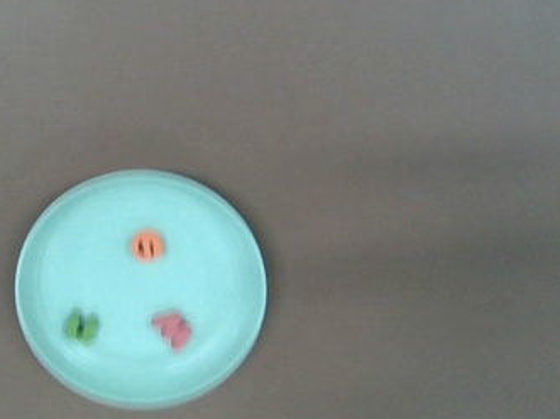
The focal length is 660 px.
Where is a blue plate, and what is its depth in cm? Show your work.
Location: (139, 269)
Endpoints: (16, 289), (264, 289)
Span in pixels = 264 − 16 = 248 px
Physical span ≈ 19.7 cm
Distance from the camera = focal length × physical span ÷ span in pixels = 660 × 19.7 ÷ 248 = 52.4 cm
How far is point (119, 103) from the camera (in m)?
0.502
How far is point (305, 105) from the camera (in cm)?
50.4
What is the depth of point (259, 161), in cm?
51.5
